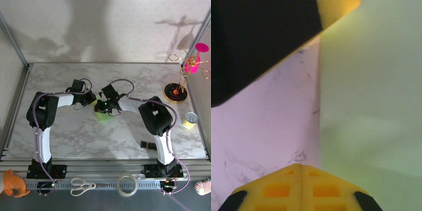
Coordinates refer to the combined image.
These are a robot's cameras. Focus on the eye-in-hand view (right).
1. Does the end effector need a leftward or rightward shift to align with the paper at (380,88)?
Right, as far as I can tell.
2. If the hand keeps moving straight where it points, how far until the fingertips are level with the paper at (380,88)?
Estimated 1 centimeter.
